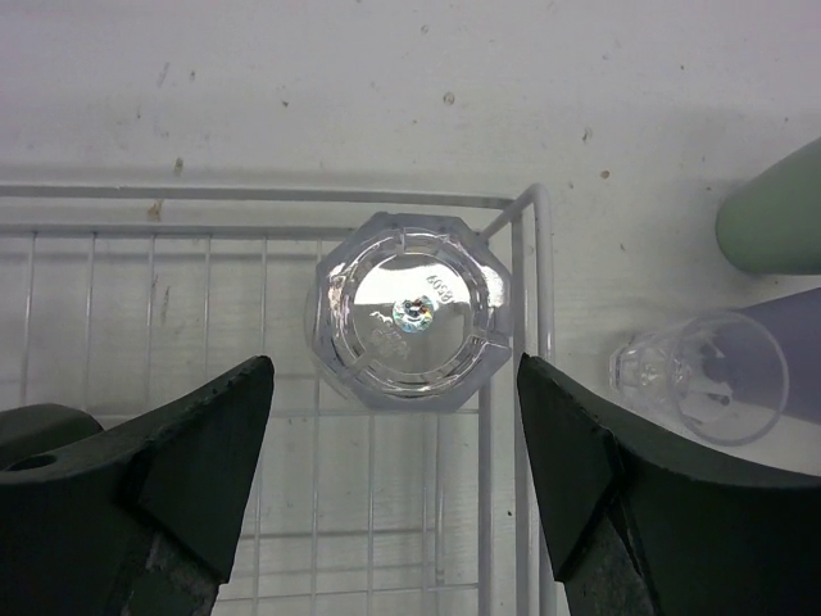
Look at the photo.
[request] How far apart sideways are the gripper tips and the green cup, and in what direction? Use m.
[reply] 0.200 to the right
[request] How far apart sideways are the gripper tips and the dish rack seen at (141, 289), and in what direction? Use m.
[reply] 0.143 to the left
[request] How far in the gripper's pointing direction does the dish rack lie beyond the fingertips? Use m. Number only.
[reply] 0.111
